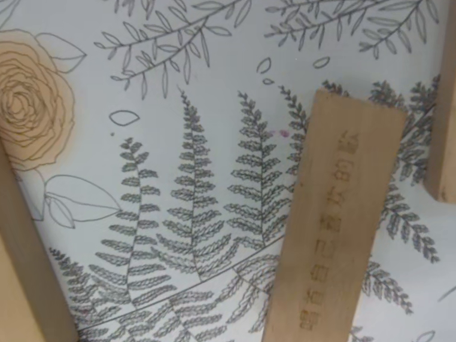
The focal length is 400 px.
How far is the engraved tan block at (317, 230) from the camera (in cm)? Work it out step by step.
Physical size: about 2.5 cm
Endpoints: (286, 222), (373, 245)
Size in pixels = sqrt((373 - 286)^2 + (245 - 222)^2) = 90 px
Depth = focal length * physical size / size in pixels = 400 * 2.5 / 90 = 11.1 cm
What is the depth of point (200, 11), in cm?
12.0
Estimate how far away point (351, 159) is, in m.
0.11
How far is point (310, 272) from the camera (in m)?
0.12
